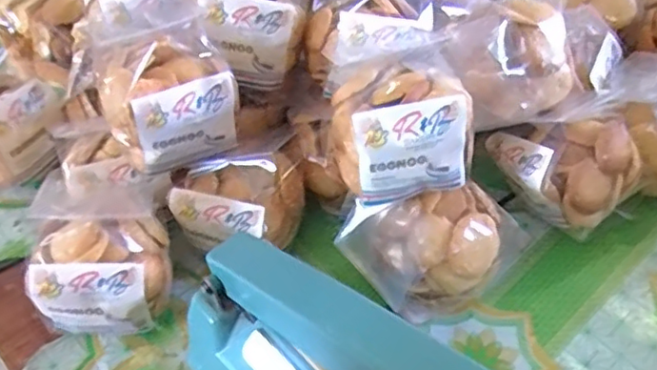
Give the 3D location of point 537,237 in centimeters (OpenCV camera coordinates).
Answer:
(16.7, 4.2, 50.2)

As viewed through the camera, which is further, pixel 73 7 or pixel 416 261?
pixel 73 7

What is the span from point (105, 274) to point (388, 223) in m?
0.19

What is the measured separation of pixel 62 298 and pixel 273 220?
0.489 feet

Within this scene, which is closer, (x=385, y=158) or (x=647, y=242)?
(x=385, y=158)

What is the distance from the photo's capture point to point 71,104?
536mm

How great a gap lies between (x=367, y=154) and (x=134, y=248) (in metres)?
0.17

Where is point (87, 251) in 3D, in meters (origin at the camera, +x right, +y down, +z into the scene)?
(-0.160, 0.044, 0.417)

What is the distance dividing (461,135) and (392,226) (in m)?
0.08

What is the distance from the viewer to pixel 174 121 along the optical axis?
0.42 m

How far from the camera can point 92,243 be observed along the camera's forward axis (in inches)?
16.44

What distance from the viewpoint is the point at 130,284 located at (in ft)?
1.34

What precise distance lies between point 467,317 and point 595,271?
0.353 ft

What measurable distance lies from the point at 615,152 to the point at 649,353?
0.465 ft

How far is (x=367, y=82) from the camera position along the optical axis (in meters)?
0.42

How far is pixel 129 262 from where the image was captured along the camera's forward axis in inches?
16.21

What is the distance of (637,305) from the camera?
0.46m

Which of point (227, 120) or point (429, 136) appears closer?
point (429, 136)

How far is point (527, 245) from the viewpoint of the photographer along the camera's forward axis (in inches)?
19.58

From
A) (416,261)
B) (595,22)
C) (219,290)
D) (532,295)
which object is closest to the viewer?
(219,290)

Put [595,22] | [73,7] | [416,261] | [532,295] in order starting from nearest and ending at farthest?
1. [416,261]
2. [532,295]
3. [595,22]
4. [73,7]

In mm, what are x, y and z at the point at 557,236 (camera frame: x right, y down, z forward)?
(182, 41, 499)

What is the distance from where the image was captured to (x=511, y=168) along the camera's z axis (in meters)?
0.47
